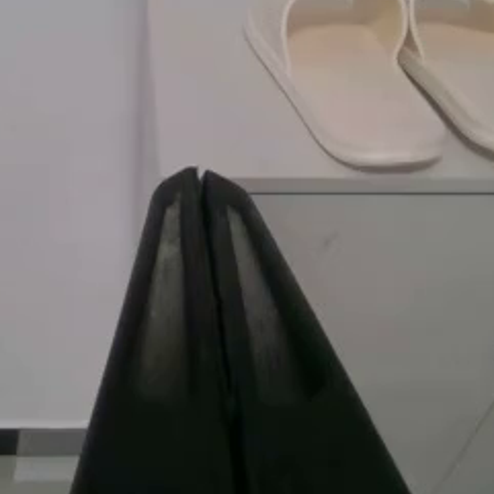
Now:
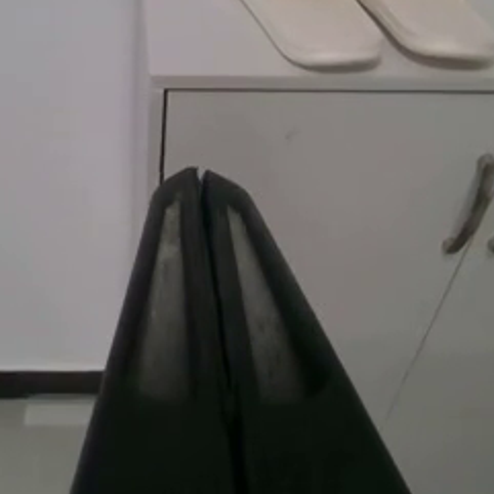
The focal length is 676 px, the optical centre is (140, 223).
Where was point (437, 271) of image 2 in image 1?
[491, 374]
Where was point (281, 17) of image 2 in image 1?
[320, 99]
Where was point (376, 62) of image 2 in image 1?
[436, 160]
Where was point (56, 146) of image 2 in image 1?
[51, 203]
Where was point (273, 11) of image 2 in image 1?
[309, 90]
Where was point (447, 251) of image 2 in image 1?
out of view
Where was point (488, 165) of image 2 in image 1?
out of view
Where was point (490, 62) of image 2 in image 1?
out of view
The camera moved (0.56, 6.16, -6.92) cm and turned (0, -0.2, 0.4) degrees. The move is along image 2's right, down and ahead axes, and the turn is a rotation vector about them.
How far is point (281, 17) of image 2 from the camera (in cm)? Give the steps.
In image 1: (320, 99)
Lens distortion: small
With the camera's turn undone = (320, 99) rotated by (0, 0.2, -0.4) degrees = (322, 98)
Shift in y = 98 − 17 = 81 px
Pixels from centre = 98 − 223 = -125 px
Depth = (focal length × move down − pixels from centre × move ahead) ÷ shift = (676 × 6.16 − (-125) × (-6.92)) ÷ 81 = (4164.16 − 865) ÷ 81 = 3299.16 ÷ 81 = 40.7 cm
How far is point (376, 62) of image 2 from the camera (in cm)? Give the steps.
In image 1: (436, 160)
Lens distortion: small
With the camera's turn undone = (436, 160) rotated by (0, 0.2, -0.4) degrees = (438, 158)
Shift in y = 158 − 62 = 96 px
Pixels from centre = 158 − 223 = -65 px
Depth = (focal length × move down − pixels from centre × move ahead) ÷ shift = (676 × 6.16 − (-65) × (-6.92)) ÷ 96 = (4164.16 − 449.8) ÷ 96 = 3714.36 ÷ 96 = 38.7 cm
